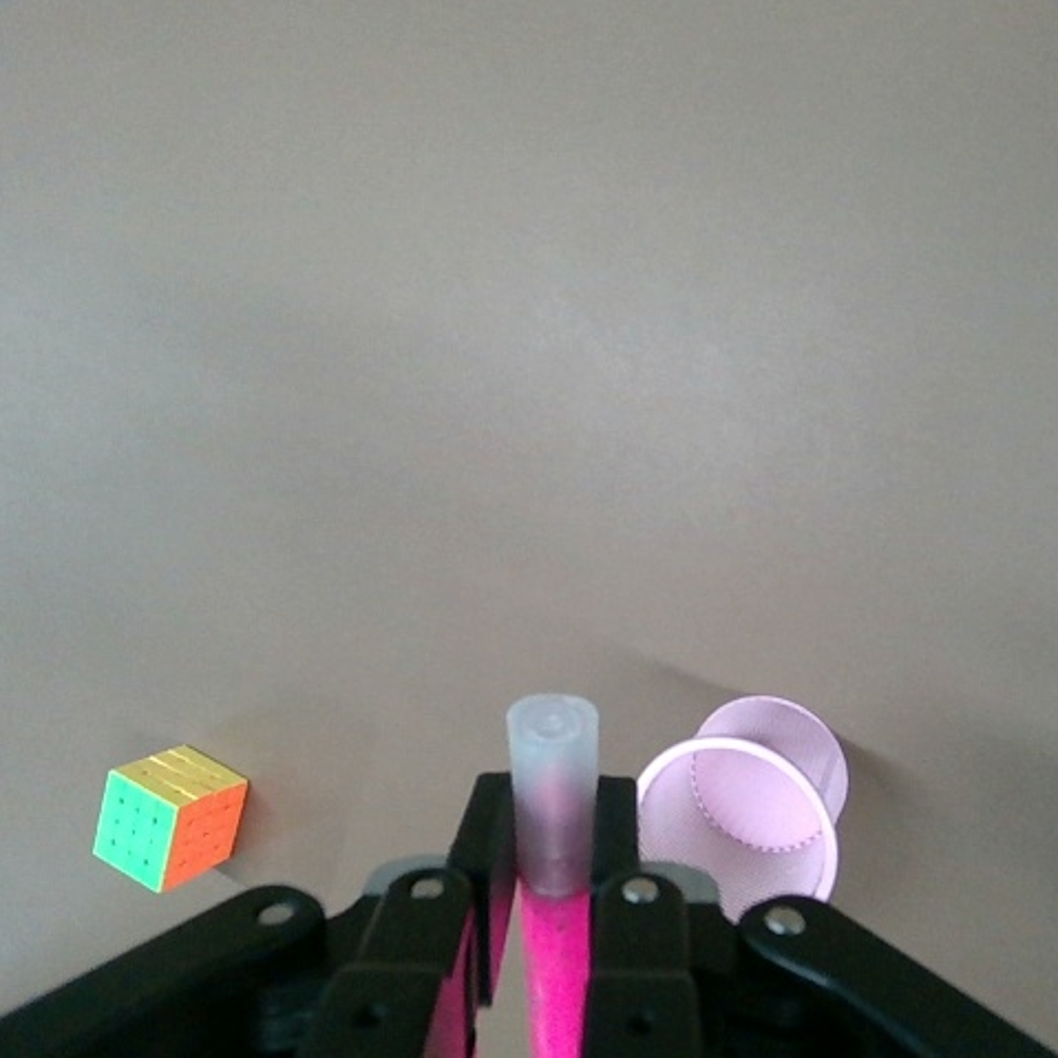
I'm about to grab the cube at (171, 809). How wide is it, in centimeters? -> 8.2 cm.
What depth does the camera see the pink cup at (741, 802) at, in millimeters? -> 448 mm.
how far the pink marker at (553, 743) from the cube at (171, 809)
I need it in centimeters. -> 47.3 cm.
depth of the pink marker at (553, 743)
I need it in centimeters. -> 14.1 cm.
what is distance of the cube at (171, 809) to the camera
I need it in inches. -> 20.4 in.
